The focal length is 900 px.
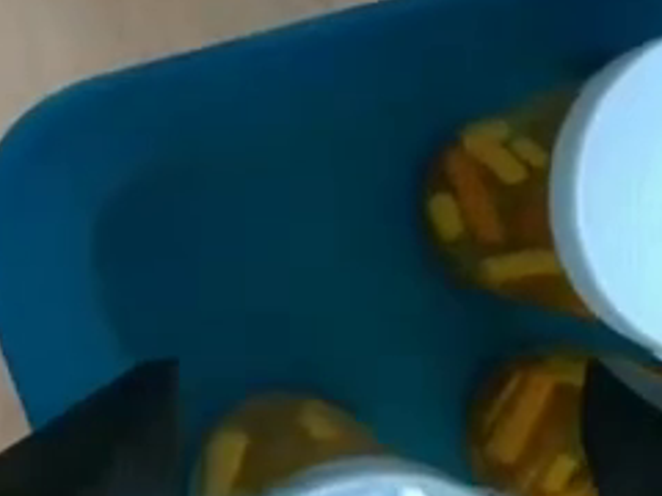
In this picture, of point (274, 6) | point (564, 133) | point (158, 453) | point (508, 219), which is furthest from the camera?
point (274, 6)

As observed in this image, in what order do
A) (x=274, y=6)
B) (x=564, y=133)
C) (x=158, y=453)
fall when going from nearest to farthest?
1. (x=158, y=453)
2. (x=564, y=133)
3. (x=274, y=6)

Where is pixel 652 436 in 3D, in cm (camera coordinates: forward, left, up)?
(9.0, -3.2, -1.9)

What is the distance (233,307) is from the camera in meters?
0.17

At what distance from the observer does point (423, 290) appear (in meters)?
0.18

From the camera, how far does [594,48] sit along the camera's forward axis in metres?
0.12

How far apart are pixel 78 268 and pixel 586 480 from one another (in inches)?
3.89

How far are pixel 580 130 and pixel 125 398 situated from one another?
0.07 metres

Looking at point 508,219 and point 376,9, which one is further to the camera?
point 508,219

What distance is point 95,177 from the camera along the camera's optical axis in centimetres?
16.5

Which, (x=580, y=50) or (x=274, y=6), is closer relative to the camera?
(x=580, y=50)

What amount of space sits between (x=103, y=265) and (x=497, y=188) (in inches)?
2.89

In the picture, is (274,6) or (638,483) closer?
(638,483)

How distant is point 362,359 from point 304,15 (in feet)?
0.23

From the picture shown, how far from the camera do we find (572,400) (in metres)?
0.17

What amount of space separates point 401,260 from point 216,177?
41mm

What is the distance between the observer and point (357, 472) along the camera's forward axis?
11.4 centimetres

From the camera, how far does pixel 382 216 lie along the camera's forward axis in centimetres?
17.9

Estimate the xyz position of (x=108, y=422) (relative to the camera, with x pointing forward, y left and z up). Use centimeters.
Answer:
(8.4, 2.1, -1.7)

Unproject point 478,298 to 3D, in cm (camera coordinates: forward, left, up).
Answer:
(18.5, -3.0, -1.0)

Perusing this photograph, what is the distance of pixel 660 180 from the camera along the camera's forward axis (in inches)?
4.64

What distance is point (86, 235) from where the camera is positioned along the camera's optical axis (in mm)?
165

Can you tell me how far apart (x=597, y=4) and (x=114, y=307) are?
9.9 cm
